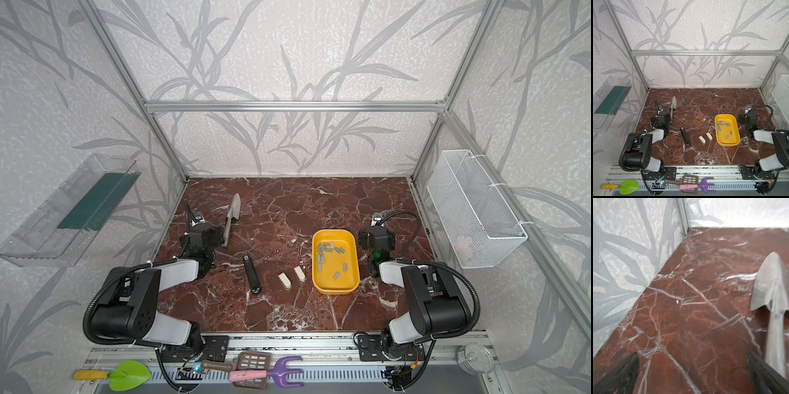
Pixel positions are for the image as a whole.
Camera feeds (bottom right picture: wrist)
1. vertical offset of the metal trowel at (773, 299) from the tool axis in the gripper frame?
Up by 0.7 cm
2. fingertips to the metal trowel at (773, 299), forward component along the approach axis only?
8.4 cm
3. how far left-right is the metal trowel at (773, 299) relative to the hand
Right by 12.6 cm
